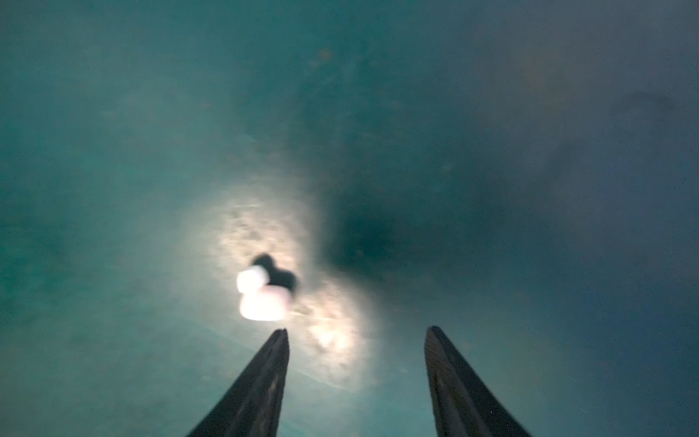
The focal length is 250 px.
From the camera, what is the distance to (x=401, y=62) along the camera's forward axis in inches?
4.26

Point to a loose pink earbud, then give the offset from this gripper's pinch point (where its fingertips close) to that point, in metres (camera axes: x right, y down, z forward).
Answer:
(260,299), offset (-0.041, -0.008, 0.019)

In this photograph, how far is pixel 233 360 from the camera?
0.126m

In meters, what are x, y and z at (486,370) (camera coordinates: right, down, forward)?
(0.073, 0.087, 0.132)

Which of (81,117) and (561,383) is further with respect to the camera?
(561,383)

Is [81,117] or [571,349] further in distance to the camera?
[571,349]

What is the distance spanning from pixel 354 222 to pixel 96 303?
0.427ft

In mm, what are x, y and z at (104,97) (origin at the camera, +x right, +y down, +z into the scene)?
(-107, -41, 105)

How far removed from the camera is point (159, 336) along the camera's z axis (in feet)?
0.401

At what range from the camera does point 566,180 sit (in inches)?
4.68

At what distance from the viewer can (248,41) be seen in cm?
10.5

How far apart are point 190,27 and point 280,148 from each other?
0.193 feet

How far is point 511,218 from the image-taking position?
0.120 metres

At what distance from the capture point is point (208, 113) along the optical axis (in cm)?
10.8

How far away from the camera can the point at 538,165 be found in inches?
4.62

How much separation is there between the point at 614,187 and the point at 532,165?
44 millimetres

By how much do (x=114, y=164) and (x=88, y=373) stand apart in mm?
101
